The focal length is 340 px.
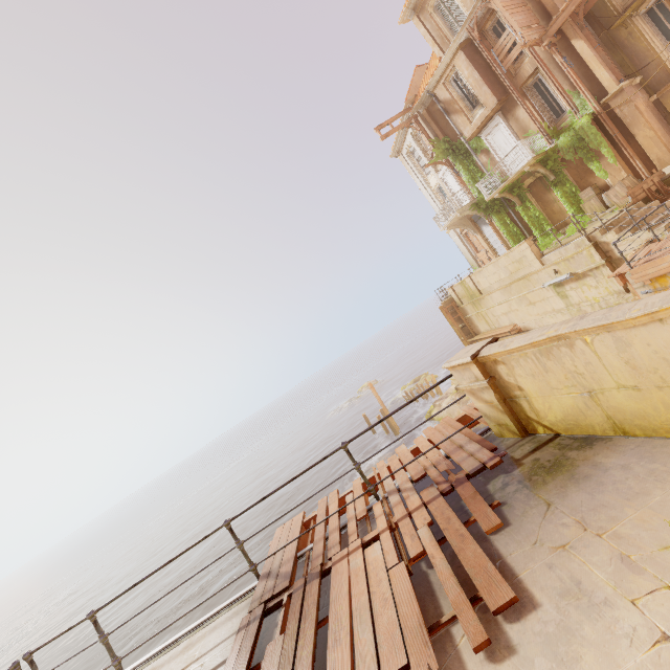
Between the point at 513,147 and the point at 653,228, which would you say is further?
the point at 513,147

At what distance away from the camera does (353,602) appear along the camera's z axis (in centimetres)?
311

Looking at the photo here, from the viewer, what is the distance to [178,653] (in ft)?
14.3

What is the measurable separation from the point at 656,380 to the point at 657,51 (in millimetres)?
21345

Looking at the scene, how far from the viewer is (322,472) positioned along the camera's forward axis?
36719 millimetres

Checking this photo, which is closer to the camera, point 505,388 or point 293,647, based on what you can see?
point 293,647

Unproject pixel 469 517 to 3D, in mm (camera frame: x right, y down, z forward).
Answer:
(1369, 1860, 3410)

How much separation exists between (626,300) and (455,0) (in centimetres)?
1868

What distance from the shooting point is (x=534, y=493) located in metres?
3.18

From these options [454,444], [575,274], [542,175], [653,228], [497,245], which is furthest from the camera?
[497,245]

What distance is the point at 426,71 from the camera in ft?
73.0

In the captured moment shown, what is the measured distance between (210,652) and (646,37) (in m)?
25.4

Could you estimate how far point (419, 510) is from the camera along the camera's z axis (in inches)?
151

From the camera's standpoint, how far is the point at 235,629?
410 centimetres

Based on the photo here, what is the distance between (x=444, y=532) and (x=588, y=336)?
2.27 meters

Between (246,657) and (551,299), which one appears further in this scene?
(551,299)

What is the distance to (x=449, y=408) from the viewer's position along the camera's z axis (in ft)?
82.4

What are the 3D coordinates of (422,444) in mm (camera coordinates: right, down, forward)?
(1451, 1817, 5562)

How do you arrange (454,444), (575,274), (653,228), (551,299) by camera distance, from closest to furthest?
(454,444) → (653,228) → (575,274) → (551,299)

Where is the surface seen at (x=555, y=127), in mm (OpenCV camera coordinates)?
(11676, -11011, 17750)

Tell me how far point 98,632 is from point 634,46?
26.5 metres

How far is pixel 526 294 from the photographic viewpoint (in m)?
18.0

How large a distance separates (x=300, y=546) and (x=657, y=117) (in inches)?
889
